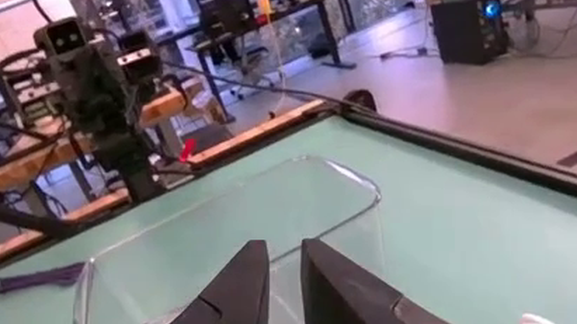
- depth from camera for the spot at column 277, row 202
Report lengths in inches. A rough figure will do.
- The spot at column 277, row 202 sits about 18 in away.
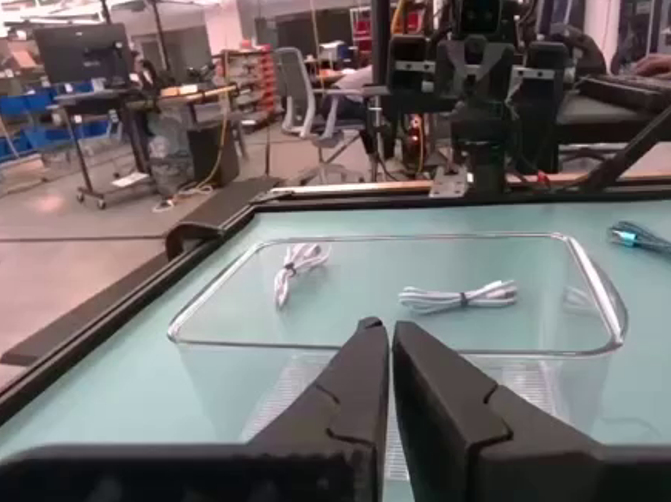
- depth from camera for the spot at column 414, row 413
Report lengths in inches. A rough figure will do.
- The spot at column 414, row 413 sits about 3 in away.
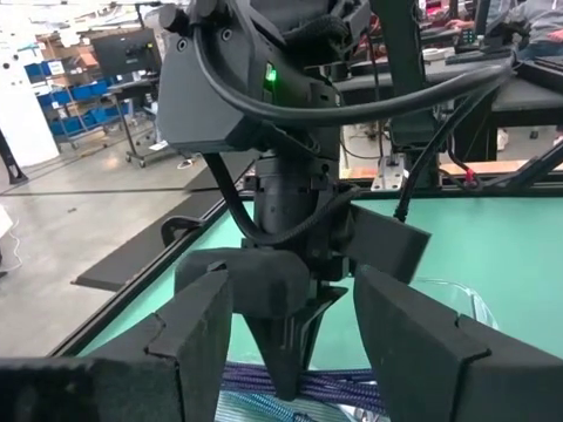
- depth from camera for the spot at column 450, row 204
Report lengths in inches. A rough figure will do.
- The spot at column 450, row 204 sits about 24 in away.
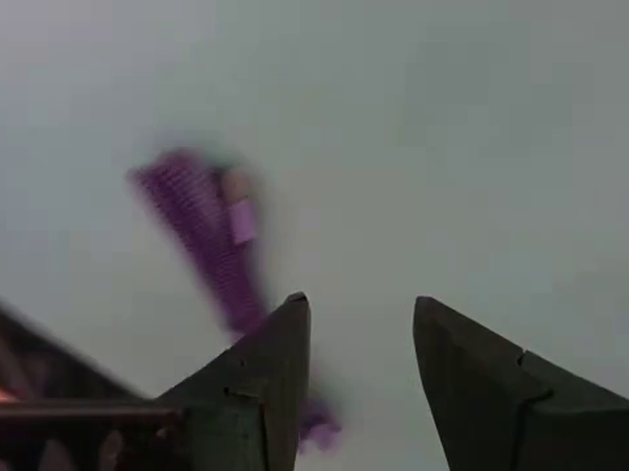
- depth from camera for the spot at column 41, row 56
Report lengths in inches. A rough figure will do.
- The spot at column 41, row 56 sits about 6 in away.
